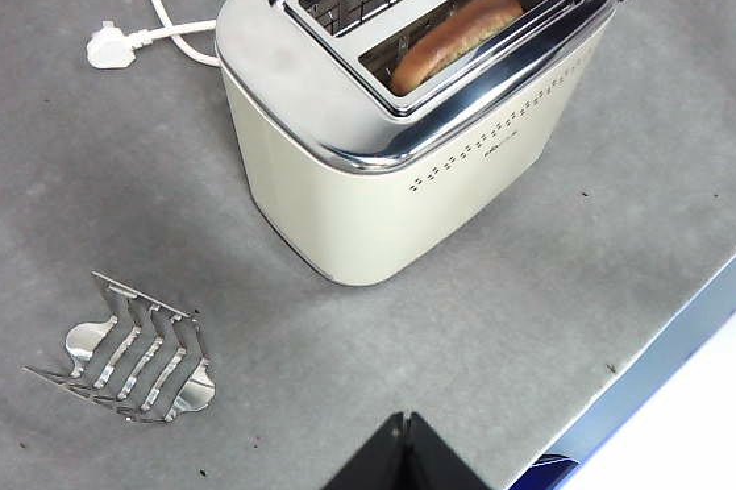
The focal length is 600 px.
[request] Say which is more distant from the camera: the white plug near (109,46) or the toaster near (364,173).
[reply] The white plug is the more distant one.
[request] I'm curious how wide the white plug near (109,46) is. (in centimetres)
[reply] Around 3.9 cm across.
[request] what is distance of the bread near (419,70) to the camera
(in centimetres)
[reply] That's 33.7 cm.
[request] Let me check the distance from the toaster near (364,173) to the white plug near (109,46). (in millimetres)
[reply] Close to 345 mm.
